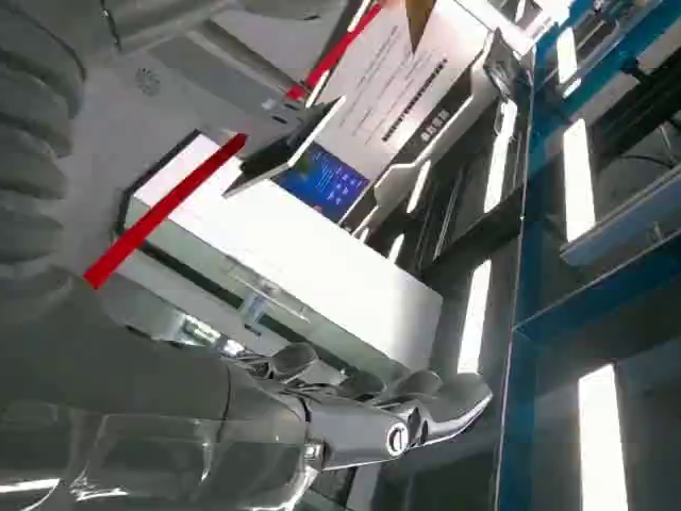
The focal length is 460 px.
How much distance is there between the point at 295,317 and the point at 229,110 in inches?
92.46

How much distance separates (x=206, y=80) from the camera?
1.460 meters

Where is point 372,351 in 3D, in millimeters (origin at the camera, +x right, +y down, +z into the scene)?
(256, 748, 3560)

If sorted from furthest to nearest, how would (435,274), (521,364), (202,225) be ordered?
(435,274), (202,225), (521,364)

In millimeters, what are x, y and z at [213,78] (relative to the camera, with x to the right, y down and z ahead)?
(-395, -554, 1469)

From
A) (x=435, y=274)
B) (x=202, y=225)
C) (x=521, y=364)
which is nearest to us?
(x=521, y=364)

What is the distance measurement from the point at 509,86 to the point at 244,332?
355.1 cm

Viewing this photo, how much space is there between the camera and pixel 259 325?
12.800 feet

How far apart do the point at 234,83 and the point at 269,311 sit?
7.881 feet

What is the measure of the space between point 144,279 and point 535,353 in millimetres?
3005

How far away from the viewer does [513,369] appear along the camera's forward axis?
236.9 cm

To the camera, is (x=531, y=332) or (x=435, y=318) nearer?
(x=531, y=332)

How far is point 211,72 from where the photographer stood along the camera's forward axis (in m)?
1.477

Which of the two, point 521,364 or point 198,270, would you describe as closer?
point 521,364

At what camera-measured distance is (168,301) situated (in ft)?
12.792

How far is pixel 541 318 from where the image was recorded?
7.858ft

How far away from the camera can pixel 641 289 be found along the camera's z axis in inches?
82.91

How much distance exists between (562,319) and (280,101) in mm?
1808

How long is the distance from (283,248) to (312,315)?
1.849 feet

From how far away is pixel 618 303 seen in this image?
7.190 feet

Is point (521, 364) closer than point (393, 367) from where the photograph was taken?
Yes

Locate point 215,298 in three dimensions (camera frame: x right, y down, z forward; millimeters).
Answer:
(-1017, 354, 3849)

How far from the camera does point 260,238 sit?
355.3cm
